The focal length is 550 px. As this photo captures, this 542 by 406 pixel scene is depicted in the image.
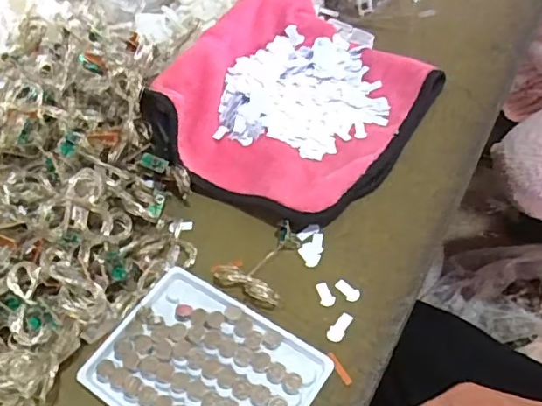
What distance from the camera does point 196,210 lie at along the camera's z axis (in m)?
0.420

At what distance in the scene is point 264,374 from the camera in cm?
32.1

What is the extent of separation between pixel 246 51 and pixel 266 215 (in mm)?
163

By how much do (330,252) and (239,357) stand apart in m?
0.096

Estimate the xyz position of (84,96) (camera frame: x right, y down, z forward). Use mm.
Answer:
(-142, -81, 416)

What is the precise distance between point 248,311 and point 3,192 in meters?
0.180

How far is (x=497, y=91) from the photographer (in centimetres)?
45.8

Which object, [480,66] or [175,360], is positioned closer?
[175,360]

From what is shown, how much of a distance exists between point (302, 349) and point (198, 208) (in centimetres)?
14.4

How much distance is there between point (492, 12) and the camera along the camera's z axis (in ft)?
1.698

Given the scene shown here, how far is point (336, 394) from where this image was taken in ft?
1.036

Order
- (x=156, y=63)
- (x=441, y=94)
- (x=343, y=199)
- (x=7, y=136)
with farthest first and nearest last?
(x=156, y=63), (x=441, y=94), (x=343, y=199), (x=7, y=136)

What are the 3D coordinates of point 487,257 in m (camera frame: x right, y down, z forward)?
(0.402, 0.102, 1.014)

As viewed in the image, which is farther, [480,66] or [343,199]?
[480,66]

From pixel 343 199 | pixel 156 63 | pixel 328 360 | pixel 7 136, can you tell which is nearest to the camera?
pixel 328 360

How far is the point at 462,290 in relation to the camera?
0.990m

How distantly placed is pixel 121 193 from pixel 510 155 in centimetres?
52.4

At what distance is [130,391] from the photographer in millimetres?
327

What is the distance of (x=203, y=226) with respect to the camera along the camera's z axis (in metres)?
0.414

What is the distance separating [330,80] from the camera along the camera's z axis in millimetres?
467

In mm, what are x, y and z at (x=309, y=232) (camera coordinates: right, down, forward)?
(28, 21, 387)

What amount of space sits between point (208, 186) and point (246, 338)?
0.132 meters
